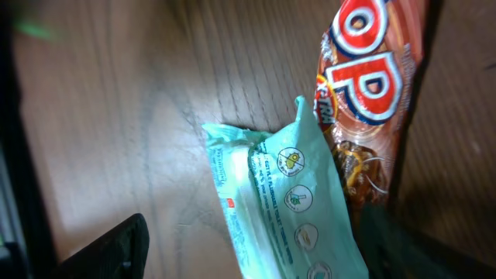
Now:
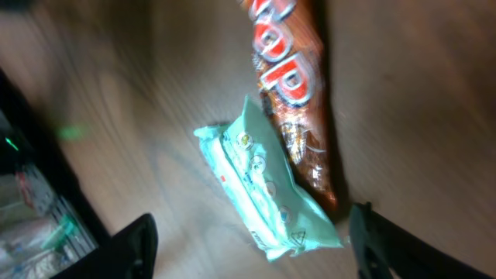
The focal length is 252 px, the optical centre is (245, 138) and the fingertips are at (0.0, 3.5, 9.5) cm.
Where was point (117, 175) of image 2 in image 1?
[85, 109]
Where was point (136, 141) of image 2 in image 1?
[135, 73]
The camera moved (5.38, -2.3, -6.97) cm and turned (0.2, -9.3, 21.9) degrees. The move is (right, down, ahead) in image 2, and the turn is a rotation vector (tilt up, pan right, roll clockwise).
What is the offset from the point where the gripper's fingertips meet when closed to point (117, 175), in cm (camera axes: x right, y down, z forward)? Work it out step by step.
Same point in image 1: (85, 109)
Lens distortion: small
Corrected for the turn = (85, 109) rotated by (-0.2, 9.3, -21.9) degrees = (137, 162)
Disparity in x = 137 - 117 = 20 px
Pixels from centre = 137 - 245 = -108 px
Depth = (focal length * move right - pixels from centre * move ahead) / disparity = (252 * 5.38 - (-108) * (-6.97)) / 20 = (1355.76 - 752.76) / 20 = 603 / 20 = 30.1 cm
Right of the camera ~ -15.4 cm
Down from the camera ~ 4.5 cm
From the fingertips = (right, down, depth) - fingertips = (-15.4, 4.5, 30.1) - (0.0, 3.5, 9.5) = (-15.4, 1.0, 20.6) cm
If I closed now, would that point be between the fingertips? no
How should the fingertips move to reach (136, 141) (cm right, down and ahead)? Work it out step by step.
Same point in image 1: (135, 73)
Lens distortion: small
Corrected for the turn = (135, 73) rotated by (-0.2, 9.3, -21.9) degrees = (165, 113)
Disparity in x = 165 - 136 = 29 px
Pixels from centre = 165 - 245 = -80 px
Depth = (focal length * move right - pixels from centre * move ahead) / disparity = (252 * 5.38 - (-80) * (-6.97)) / 29 = (1355.76 - 557.6) / 29 = 798.16 / 29 = 27.5 cm
Right of the camera = (x - centre x) * depth / focal length = (136 - 245) * 27.5 / 252 = -11.9 cm
Down from the camera = (y - centre y) * depth / focal length = (141 - 138) * 27.5 / 252 = 0.3 cm
From the fingertips = (right, down, depth) - fingertips = (-11.9, 0.3, 27.5) - (0.0, 3.5, 9.5) = (-11.9, -3.2, 18.0) cm
If I closed now, would that point be between the fingertips? no
